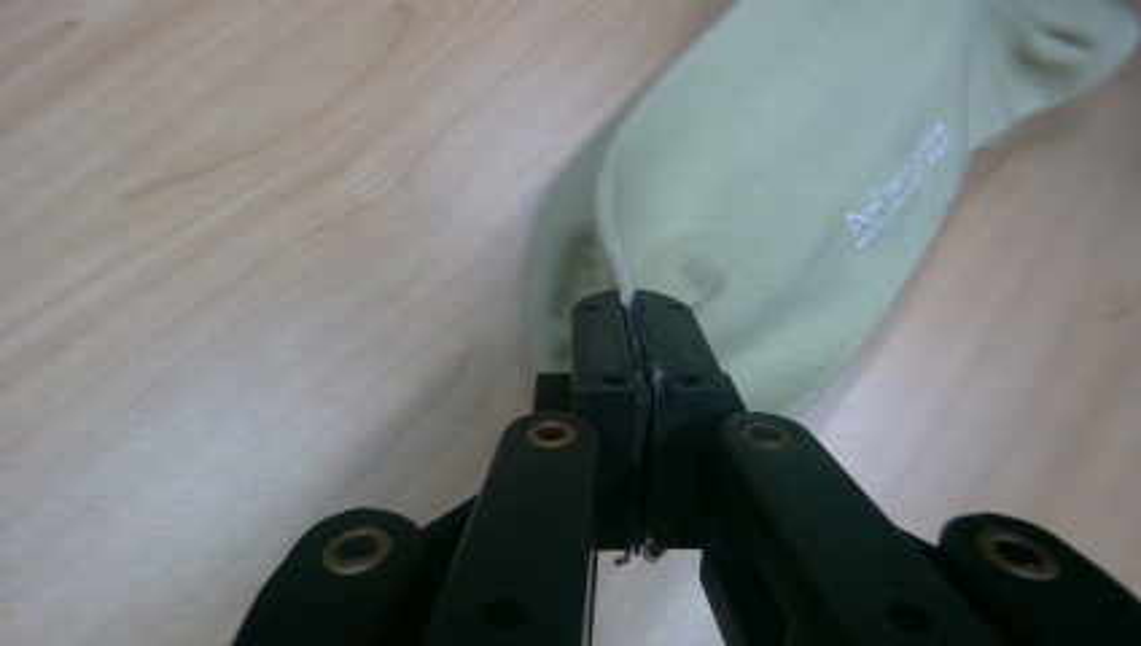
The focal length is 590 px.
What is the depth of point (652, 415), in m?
0.080
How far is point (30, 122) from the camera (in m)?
0.161
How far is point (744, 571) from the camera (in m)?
0.070
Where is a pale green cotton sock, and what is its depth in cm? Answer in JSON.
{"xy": [765, 187], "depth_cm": 16.0}
